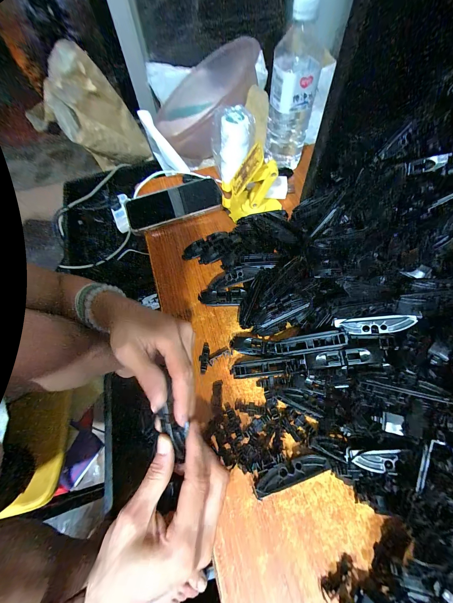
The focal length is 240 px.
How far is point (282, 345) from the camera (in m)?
0.268
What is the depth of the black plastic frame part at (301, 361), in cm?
26.4
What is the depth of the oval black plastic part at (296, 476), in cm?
23.1
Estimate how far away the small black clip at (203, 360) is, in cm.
29.6
